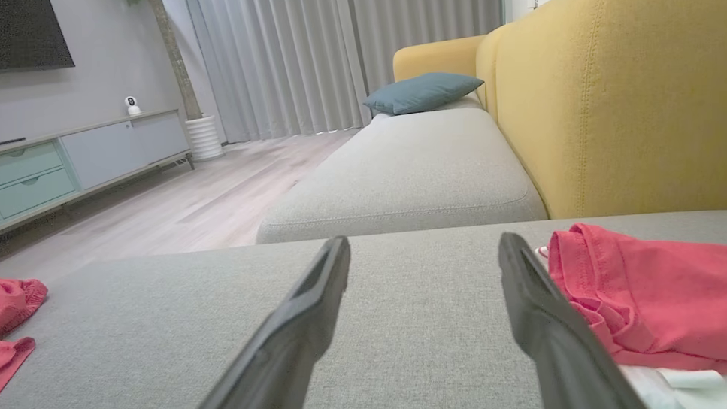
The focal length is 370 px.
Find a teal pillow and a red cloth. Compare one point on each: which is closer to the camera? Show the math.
Teal pillow: pixel (420, 94), depth ≈ 170.4 cm
Red cloth: pixel (691, 306), depth ≈ 23.0 cm
Comparison: 23.0 < 170.4
Answer: red cloth
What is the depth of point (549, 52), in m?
0.619
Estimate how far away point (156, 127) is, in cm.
262.4
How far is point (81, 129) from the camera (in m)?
2.075
